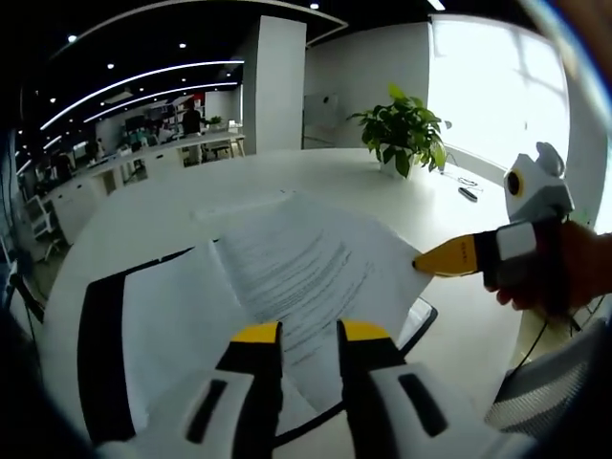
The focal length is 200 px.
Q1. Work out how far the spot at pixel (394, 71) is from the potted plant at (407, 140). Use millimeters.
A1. 2369 millimetres

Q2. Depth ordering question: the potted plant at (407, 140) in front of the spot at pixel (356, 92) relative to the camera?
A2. yes

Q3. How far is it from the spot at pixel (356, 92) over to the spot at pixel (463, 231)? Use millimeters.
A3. 2910 millimetres

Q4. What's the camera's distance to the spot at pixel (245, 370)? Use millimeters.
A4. 59 millimetres

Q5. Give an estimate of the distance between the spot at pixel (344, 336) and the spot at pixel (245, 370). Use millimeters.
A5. 54 millimetres

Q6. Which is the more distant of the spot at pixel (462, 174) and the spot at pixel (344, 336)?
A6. the spot at pixel (462, 174)

